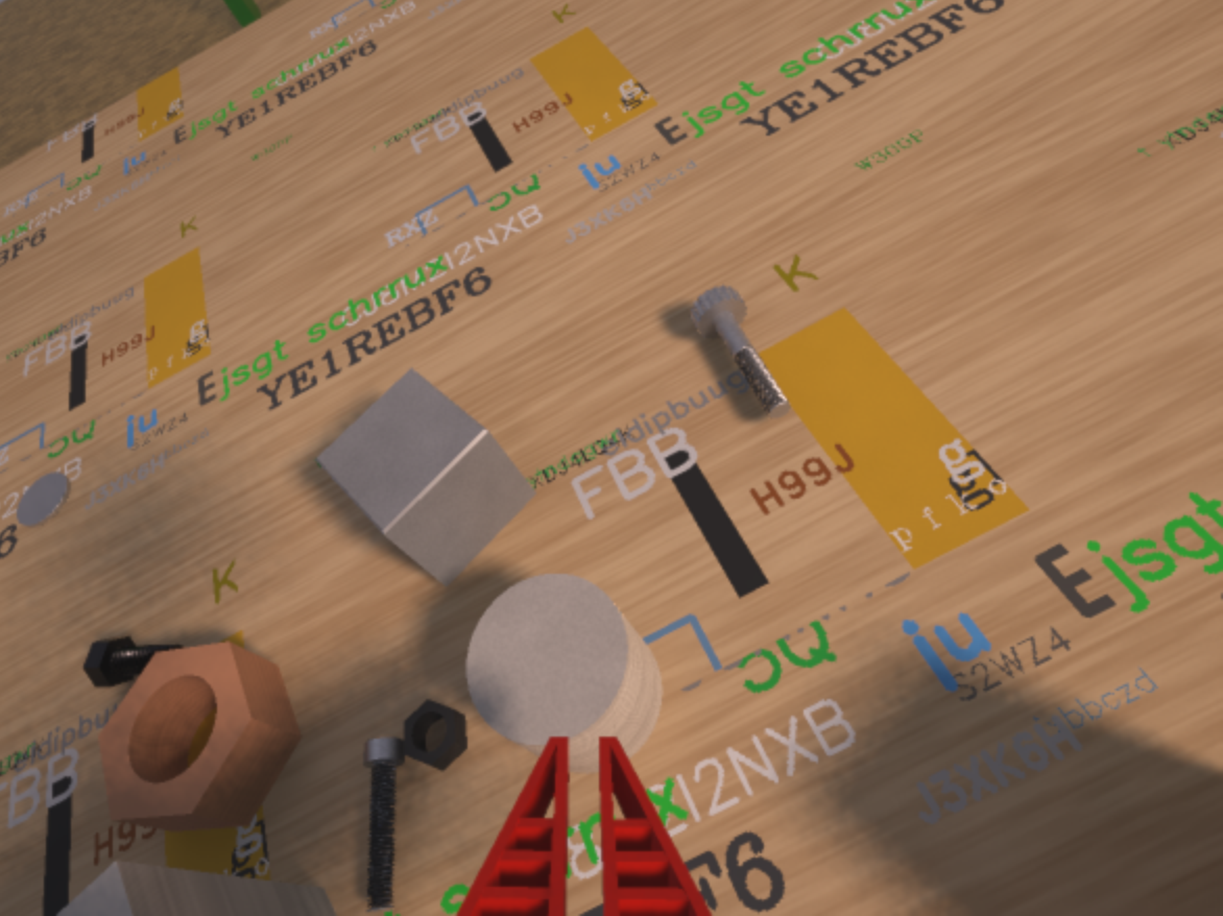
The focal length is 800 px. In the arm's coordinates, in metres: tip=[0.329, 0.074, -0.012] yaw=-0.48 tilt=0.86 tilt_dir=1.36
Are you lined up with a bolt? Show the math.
Bolt: pixel (382, 818)
Spot straight below the gripper: (675, 816)
Offset right in the image ≈ -0.064 m
Offset up in the image ≈ 0.001 m
Image right, in the arm's axes = (cos(yaw), sin(yaw)) = (cos(-0.48), sin(-0.48)) = (0.887, -0.462)
Image up, in the arm's axes = (-sin(yaw), cos(yaw)) = (0.462, 0.887)
Move = offset right × image right + offset up × image up = -0.064 × (0.887, -0.462) + 0.001 × (0.462, 0.887) = (-0.056, 0.030) m
Target = tip + move = (0.329, 0.074) + (-0.056, 0.030) = (0.273, 0.104) m
Distance to move = √((-0.056)² + 0.030²) = 0.064 m
Lined up (within 0.02 m)? 0.064 ≥ 0.02, so no
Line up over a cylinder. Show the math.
Cylinder: pixel (562, 670)
Spot straight below the gripper: (675, 816)
Offset right in the image ≈ -0.014 m
Offset up in the image ≈ 0.023 m
Image right, in the arm's axes = (cos(yaw), sin(yaw)) = (cos(-0.48), sin(-0.48)) = (0.887, -0.462)
Image up, in the arm's axes = (-sin(yaw), cos(yaw)) = (0.462, 0.887)
Move = offset right × image right + offset up × image up = -0.014 × (0.887, -0.462) + 0.023 × (0.462, 0.887) = (-0.002, 0.027) m
Target = tip + move = (0.329, 0.074) + (-0.002, 0.027) = (0.327, 0.101) m
Distance to move = √((-0.002)² + 0.027²) = 0.027 m
Already lined up (within 0.02 m)? 0.027 ≥ 0.02, so no
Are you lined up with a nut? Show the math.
Nut: pixel (420, 729)
Spot straight below the gripper: (675, 816)
Offset right in the image ≈ -0.058 m
Offset up in the image ≈ 0.021 m
Image right, in the arm's axes = (cos(yaw), sin(yaw)) = (cos(-0.48), sin(-0.48)) = (0.887, -0.462)
Image up, in the arm's axes = (-sin(yaw), cos(yaw)) = (0.462, 0.887)
Move = offset right × image right + offset up × image up = -0.058 × (0.887, -0.462) + 0.021 × (0.462, 0.887) = (-0.042, 0.045) m
Target = tip + move = (0.329, 0.074) + (-0.042, 0.045) = (0.287, 0.119) m
Distance to move = √((-0.042)² + 0.045²) = 0.062 m
Lined up (within 0.02 m)? 0.062 ≥ 0.02, so no
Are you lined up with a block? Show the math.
Block: pixel (428, 476)
Spot straight below the gripper: (675, 816)
Offset right in the image ≈ -0.046 m
Offset up in the image ≈ 0.069 m
Image right, in the arm's axes = (cos(yaw), sin(yaw)) = (cos(-0.48), sin(-0.48)) = (0.887, -0.462)
Image up, in the arm's axes = (-sin(yaw), cos(yaw)) = (0.462, 0.887)
Move = offset right × image right + offset up × image up = -0.046 × (0.887, -0.462) + 0.069 × (0.462, 0.887) = (-0.009, 0.082) m
Target = tip + move = (0.329, 0.074) + (-0.009, 0.082) = (0.320, 0.156) m
Distance to move = √((-0.009)² + 0.082²) = 0.082 m
Lined up (within 0.02 m)? 0.082 ≥ 0.02, so no
